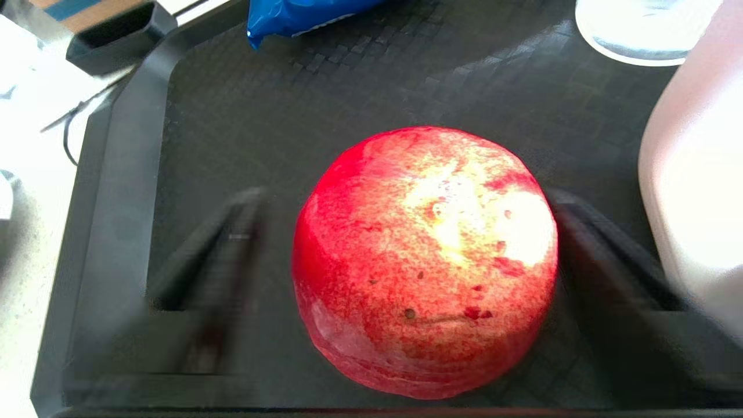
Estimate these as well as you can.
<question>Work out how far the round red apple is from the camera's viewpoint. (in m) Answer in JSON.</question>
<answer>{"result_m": 0.082}</answer>
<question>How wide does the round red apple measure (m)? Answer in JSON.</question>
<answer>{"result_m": 0.065}</answer>
